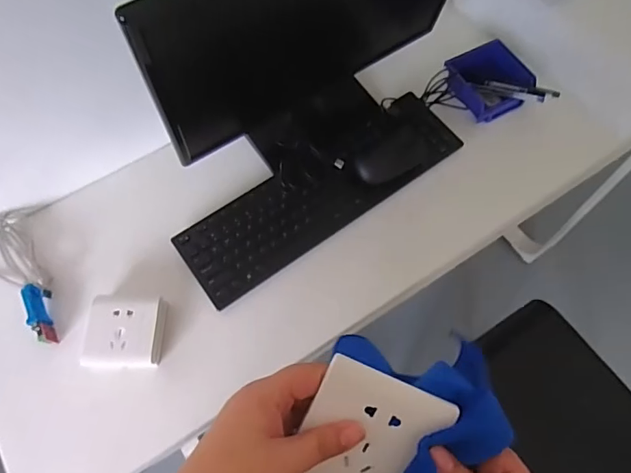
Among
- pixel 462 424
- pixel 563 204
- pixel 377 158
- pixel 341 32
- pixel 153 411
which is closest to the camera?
pixel 462 424

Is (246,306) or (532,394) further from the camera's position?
(532,394)

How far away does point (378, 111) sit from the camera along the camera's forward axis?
0.733m

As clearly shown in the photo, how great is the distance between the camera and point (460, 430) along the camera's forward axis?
30.1 cm

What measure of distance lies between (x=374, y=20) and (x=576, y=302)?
1.111 meters

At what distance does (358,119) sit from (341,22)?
0.195 m

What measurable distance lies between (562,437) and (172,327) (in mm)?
761

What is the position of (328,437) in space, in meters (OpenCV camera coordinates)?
(0.008, 0.124, 0.292)

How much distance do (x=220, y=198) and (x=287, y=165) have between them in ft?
0.361

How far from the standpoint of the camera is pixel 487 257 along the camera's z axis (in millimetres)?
1422

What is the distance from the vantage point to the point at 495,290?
143.8 cm

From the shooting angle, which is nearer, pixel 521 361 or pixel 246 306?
pixel 246 306

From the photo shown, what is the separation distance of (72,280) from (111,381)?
0.161 metres

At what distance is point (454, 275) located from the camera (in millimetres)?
1378

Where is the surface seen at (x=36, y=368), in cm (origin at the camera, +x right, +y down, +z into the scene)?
(-35.1, 16.6, 59.7)

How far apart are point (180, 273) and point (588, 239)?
1651 millimetres

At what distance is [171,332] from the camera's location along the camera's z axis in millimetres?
646

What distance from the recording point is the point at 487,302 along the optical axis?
142.8 cm

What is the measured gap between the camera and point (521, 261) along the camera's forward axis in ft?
4.768

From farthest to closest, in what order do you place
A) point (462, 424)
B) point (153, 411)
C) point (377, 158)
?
1. point (377, 158)
2. point (153, 411)
3. point (462, 424)

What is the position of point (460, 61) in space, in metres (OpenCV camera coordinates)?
(0.229, -0.276, 0.747)

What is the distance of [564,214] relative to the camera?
1.305 meters

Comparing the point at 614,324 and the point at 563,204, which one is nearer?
the point at 563,204
